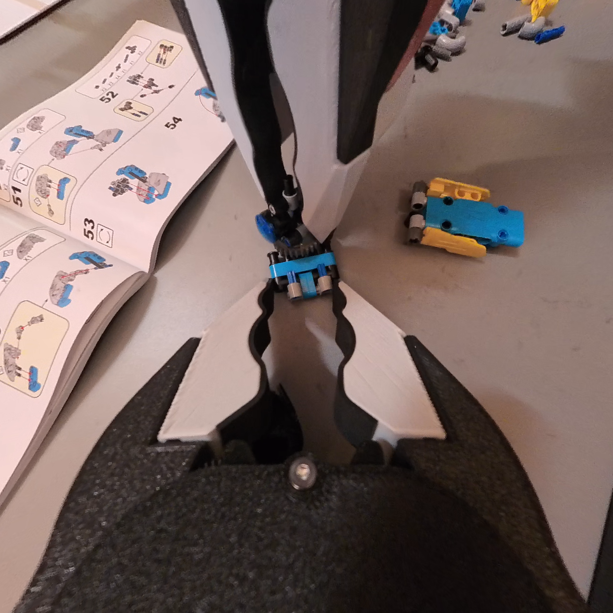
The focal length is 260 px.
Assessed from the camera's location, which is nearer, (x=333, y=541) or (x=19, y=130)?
(x=333, y=541)

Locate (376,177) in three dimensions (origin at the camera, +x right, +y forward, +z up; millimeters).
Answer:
(47, 175, 88)

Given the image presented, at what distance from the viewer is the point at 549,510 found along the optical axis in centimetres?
12.8

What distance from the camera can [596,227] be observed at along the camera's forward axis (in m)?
0.166

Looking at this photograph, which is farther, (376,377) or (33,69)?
(33,69)

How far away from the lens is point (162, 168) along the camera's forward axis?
0.536 ft

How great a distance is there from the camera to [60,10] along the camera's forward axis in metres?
0.212

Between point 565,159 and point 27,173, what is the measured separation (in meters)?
0.351

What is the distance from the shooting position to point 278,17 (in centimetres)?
6.3

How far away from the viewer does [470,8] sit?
21.4 cm

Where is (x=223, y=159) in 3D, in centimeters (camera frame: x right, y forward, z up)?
(-5.7, 17.8, 10.2)

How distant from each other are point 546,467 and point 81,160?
0.317 m

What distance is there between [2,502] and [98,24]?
1.099 feet

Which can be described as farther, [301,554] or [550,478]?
[550,478]

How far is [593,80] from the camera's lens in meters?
0.195

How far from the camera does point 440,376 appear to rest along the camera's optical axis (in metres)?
0.078

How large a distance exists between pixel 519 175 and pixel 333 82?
0.180m
